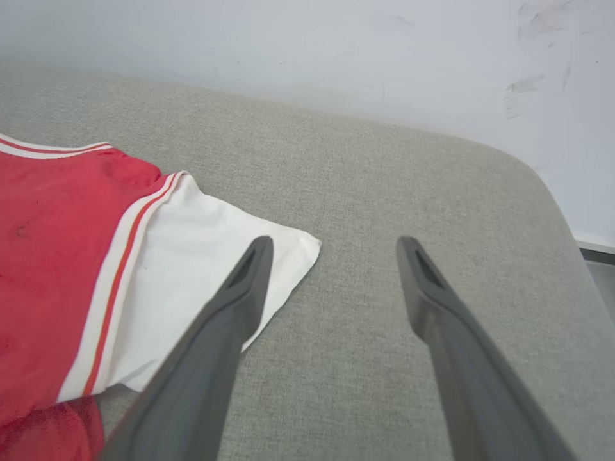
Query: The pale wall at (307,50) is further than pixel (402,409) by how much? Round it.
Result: Seen from the camera, the pale wall at (307,50) lies further off than pixel (402,409) by about 28 cm.
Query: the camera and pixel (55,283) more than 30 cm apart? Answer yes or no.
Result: no
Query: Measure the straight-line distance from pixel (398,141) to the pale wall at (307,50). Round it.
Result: Measured in 3D, the distance from pixel (398,141) to the pale wall at (307,50) is 23 cm.
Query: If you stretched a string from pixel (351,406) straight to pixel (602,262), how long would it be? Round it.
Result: The direct distance between pixel (351,406) and pixel (602,262) works out to 92 cm.
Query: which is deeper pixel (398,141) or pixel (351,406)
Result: Comparing how far pixel (398,141) and pixel (351,406) are from the camera, the farther is pixel (398,141).
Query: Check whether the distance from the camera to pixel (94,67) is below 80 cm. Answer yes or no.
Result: yes
